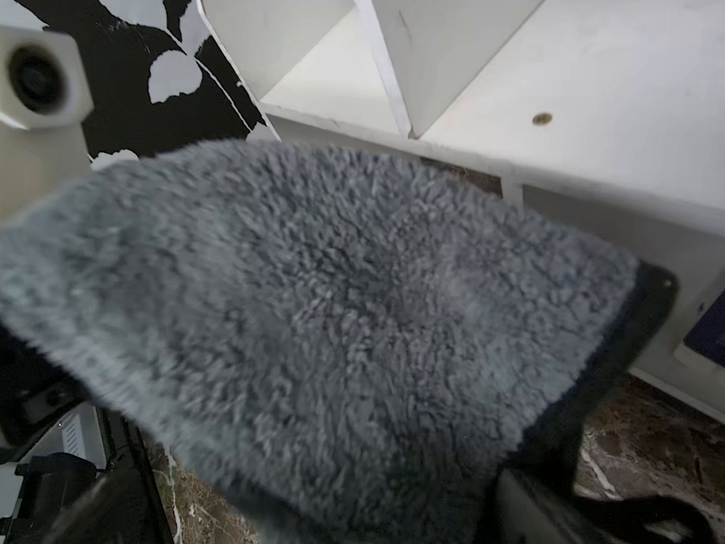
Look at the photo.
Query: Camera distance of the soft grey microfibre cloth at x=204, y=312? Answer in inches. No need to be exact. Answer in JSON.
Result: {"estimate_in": 3}
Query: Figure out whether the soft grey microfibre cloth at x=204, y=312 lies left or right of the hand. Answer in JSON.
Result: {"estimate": "left"}
